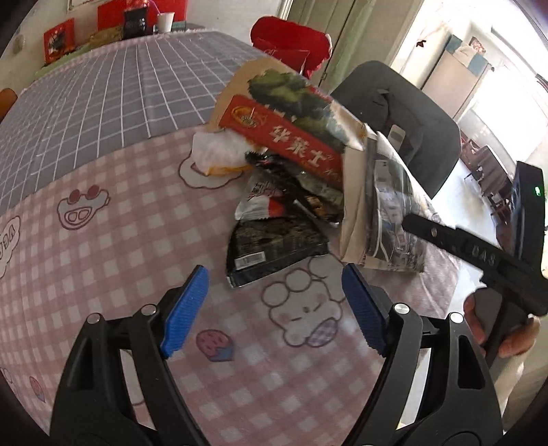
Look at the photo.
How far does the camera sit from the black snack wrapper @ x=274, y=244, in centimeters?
About 14.7 cm
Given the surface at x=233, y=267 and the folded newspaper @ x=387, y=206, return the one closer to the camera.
The surface at x=233, y=267
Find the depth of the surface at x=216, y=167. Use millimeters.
About 182 mm
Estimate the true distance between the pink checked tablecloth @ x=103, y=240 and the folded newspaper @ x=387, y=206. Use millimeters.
About 241 mm
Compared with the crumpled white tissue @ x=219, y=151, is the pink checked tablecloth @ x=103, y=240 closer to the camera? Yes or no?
Yes
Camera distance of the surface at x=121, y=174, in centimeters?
About 16.1 cm
